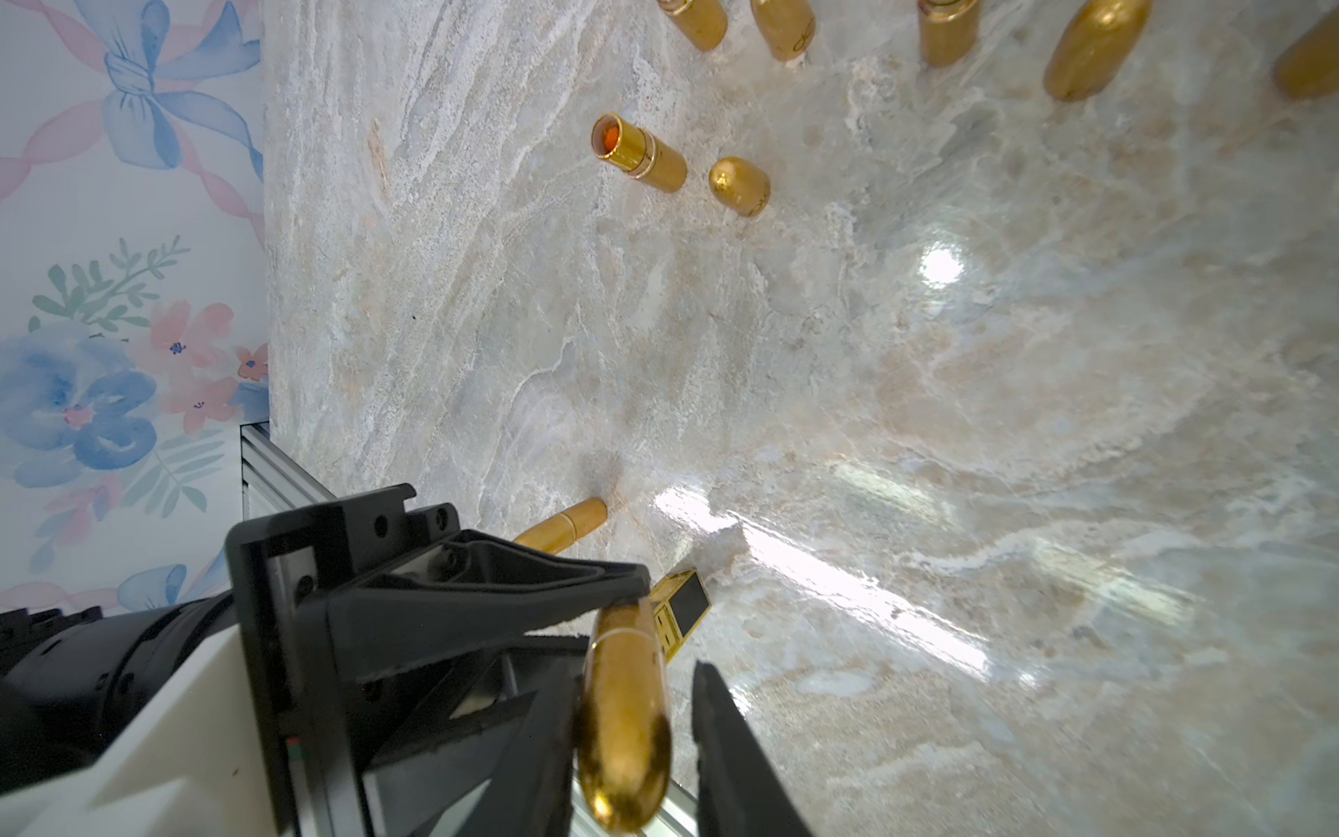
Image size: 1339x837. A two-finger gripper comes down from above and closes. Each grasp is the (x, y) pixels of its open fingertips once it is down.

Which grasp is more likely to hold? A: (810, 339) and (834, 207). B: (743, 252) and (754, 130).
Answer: B

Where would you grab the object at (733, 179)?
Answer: [[723, 235], [776, 145]]

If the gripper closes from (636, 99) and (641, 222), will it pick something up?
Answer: Yes

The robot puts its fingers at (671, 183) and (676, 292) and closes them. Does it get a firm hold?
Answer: No

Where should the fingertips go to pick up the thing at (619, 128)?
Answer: [[612, 169], [683, 149]]

